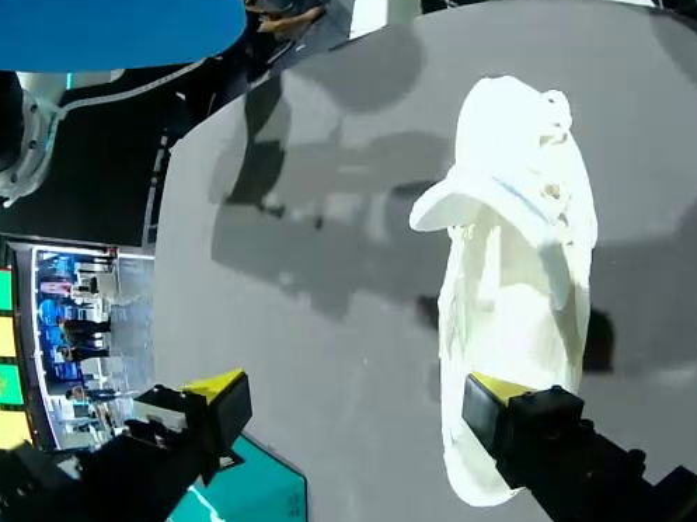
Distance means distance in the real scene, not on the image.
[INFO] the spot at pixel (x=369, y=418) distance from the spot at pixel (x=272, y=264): 22.2 centimetres
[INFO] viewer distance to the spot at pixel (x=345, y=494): 28.2 centimetres
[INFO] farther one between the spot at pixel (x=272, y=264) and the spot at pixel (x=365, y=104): The spot at pixel (x=272, y=264)
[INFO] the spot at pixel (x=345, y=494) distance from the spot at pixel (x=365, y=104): 46.7 centimetres
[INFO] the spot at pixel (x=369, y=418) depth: 27.3 centimetres
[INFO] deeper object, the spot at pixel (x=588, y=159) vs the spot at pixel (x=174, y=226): The spot at pixel (x=174, y=226)
